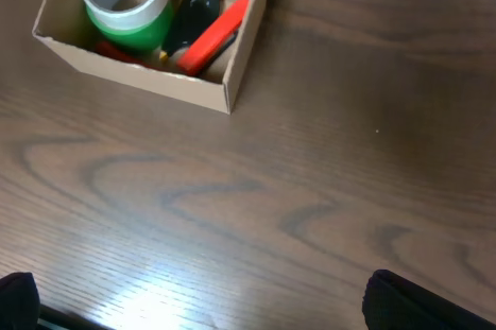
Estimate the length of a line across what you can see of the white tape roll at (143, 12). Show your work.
Real size ≈ 7.3 cm
Edges: (87, 5), (165, 5)
Size in the image = 165 − 87 = 78 px
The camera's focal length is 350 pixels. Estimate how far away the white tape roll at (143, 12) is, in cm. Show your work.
Distance = focal length × real size / size in the image = 350 × 7.3 / 78 = 32.8 cm
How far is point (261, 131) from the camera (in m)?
0.380
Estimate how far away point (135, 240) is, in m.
0.386
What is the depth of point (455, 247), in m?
0.343
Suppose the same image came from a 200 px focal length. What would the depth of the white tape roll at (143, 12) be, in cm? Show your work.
Distance = focal length × real size / size in the image = 200 × 7.3 / 78 = 18.7 cm
